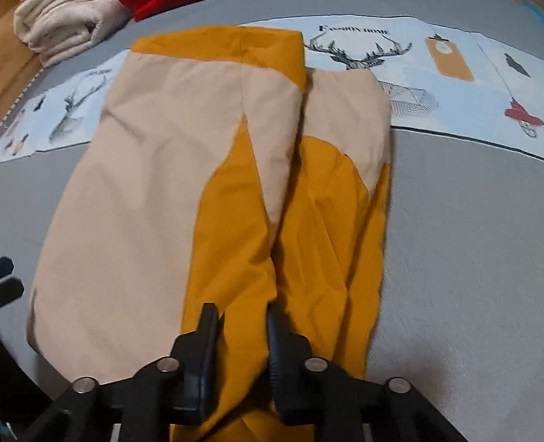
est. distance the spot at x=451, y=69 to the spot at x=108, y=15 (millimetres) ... 948
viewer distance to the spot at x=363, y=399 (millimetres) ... 63
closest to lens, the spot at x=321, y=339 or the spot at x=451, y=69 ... spot at x=321, y=339
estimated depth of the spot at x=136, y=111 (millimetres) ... 228
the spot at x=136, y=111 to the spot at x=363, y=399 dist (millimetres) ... 274
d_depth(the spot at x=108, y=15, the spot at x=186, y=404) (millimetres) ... 541
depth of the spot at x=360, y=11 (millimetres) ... 407
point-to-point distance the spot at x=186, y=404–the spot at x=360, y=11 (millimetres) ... 606
